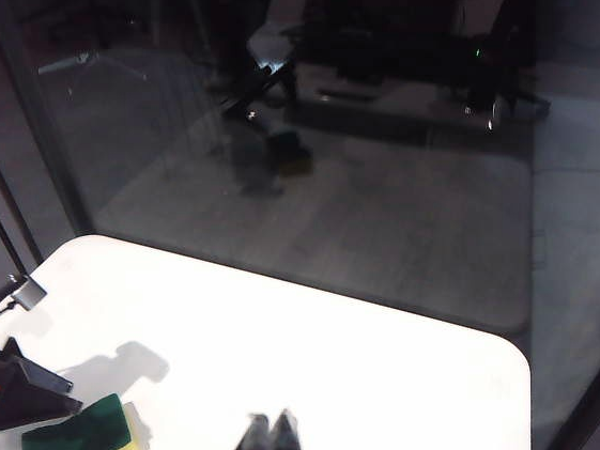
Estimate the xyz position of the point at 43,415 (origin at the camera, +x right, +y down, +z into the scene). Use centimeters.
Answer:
(-23.7, 17.6, 46.1)

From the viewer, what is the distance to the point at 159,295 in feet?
2.359

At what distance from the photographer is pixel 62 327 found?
2.224 ft

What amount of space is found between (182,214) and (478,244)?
422 millimetres

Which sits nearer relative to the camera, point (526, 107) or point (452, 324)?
point (526, 107)

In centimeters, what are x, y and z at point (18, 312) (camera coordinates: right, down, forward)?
(-39.4, 12.3, 70.1)

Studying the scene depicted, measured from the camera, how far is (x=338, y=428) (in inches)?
22.11

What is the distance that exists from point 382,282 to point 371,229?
3.82 inches

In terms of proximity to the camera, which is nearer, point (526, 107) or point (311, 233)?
point (526, 107)

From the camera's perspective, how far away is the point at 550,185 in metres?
0.516

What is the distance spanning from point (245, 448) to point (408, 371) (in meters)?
0.571

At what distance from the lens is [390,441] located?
54.8cm

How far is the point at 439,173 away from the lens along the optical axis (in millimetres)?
548

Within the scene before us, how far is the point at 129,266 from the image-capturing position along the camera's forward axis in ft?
2.517

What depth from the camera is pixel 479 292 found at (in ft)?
2.089

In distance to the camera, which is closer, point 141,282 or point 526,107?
point 526,107

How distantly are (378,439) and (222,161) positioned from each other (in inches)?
15.31

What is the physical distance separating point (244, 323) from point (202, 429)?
0.155m

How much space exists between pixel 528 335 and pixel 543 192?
0.762 feet

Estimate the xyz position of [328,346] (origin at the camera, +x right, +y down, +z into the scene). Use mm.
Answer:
(39, 163, 647)

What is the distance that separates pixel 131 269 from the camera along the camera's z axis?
761mm
